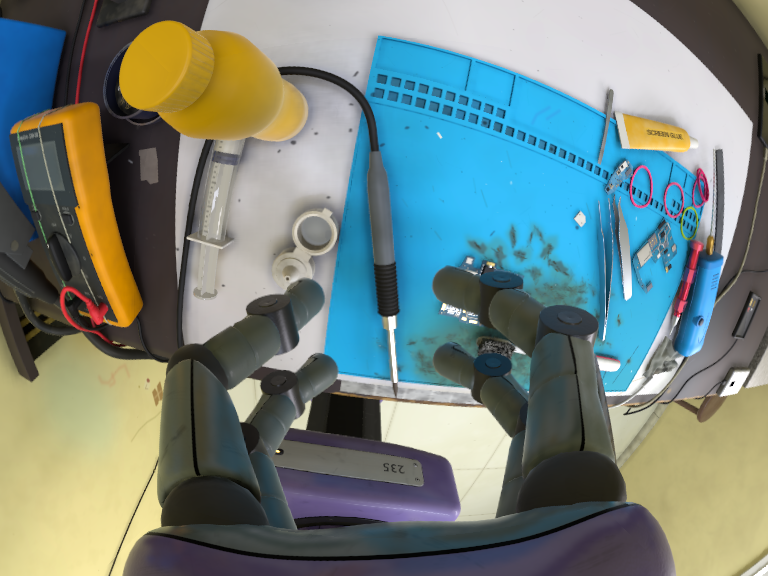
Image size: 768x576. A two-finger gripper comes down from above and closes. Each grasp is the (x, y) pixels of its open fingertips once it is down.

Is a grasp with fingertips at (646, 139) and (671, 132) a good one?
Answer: No

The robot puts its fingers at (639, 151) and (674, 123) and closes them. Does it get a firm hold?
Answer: No

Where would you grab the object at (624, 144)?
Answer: [[655, 109], [659, 162]]

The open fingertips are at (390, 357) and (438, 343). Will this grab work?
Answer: No

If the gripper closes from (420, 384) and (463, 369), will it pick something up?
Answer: No

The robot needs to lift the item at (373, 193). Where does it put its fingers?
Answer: [[354, 250], [410, 234]]

